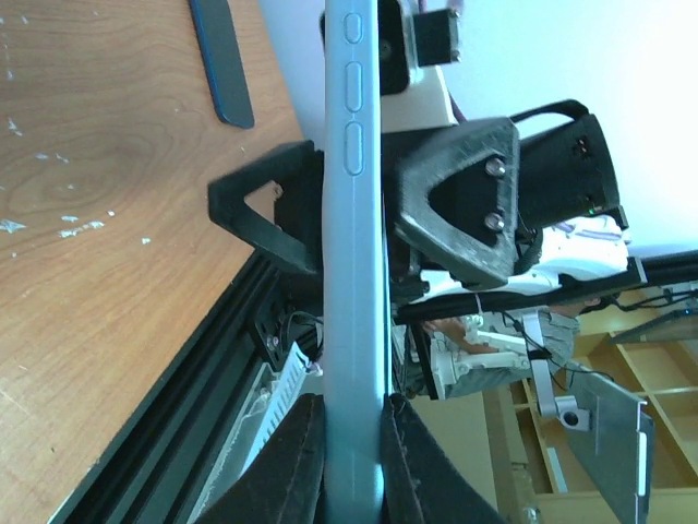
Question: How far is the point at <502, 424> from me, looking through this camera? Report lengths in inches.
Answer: approximately 149.1 inches

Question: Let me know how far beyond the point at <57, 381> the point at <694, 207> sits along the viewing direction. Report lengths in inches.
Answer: approximately 17.9 inches

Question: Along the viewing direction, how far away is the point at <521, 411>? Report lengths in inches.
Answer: approximately 155.3 inches

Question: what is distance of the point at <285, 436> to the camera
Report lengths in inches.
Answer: approximately 2.8 inches

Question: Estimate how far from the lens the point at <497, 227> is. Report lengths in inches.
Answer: approximately 6.5 inches

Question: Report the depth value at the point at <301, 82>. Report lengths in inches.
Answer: approximately 26.3 inches

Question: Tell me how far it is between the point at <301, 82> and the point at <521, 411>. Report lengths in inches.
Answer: approximately 159.5 inches

